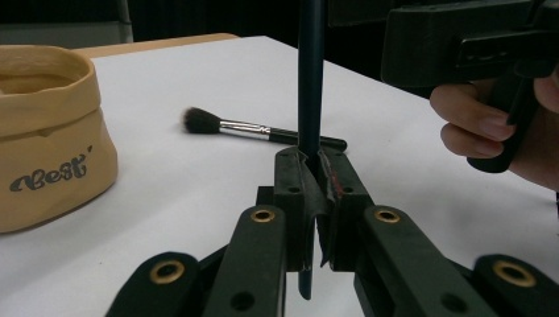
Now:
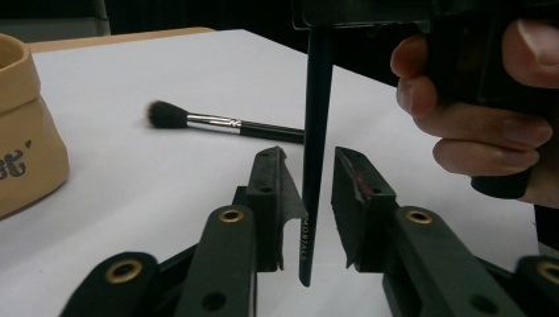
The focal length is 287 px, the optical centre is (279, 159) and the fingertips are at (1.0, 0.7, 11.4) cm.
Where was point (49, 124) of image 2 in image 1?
[105, 132]
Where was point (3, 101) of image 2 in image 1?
[74, 111]
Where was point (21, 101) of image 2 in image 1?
[86, 111]
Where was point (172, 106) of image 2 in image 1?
[205, 112]
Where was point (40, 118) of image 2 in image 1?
[99, 126]
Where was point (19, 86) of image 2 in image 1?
[85, 98]
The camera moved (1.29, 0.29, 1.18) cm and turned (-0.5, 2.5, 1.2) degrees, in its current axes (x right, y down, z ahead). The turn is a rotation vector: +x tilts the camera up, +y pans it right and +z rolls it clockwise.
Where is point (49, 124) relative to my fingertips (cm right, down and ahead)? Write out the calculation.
In image 1: (105, 132)
Lens distortion: small
Corrected for the turn = (105, 132) rotated by (0.5, -2.5, -1.2) degrees = (87, 133)
Shift in x = 87 - 49 = 38 px
Pixels from centre = 87 - 279 = -192 px
Depth = (focal length * move right - pixels from centre * move ahead) / shift = (287 * 1.29 - (-192) * 1.18) / 38 = (370.23 - (-226.56)) / 38 = 596.79 / 38 = 15.7 cm
Right of the camera = (x - centre x) * depth / focal length = (49 - 279) * 15.7 / 287 = -12.6 cm
Down from the camera = (y - centre y) * depth / focal length = (124 - 159) * 15.7 / 287 = -1.9 cm
From the fingertips = (right, down, depth) - fingertips = (-12.6, -1.9, 15.7) - (1.0, 0.7, 11.4) = (-13.6, -2.6, 4.3) cm
Between the fingers? no
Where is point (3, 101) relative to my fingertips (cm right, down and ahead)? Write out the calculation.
In image 1: (74, 111)
Lens distortion: small
Corrected for the turn = (74, 111) rotated by (0.5, -2.5, -1.2) degrees = (53, 111)
Shift in x = 53 - 3 = 50 px
Pixels from centre = 53 - 279 = -226 px
Depth = (focal length * move right - pixels from centre * move ahead) / shift = (287 * 1.29 - (-226) * 1.18) / 50 = (370.23 - (-266.68)) / 50 = 636.91 / 50 = 12.7 cm
Right of the camera = (x - centre x) * depth / focal length = (3 - 279) * 12.7 / 287 = -12.2 cm
Down from the camera = (y - centre y) * depth / focal length = (101 - 159) * 12.7 / 287 = -2.6 cm
From the fingertips = (right, down, depth) - fingertips = (-12.2, -2.6, 12.7) - (1.0, 0.7, 11.4) = (-13.2, -3.3, 1.3) cm
Between the fingers? no
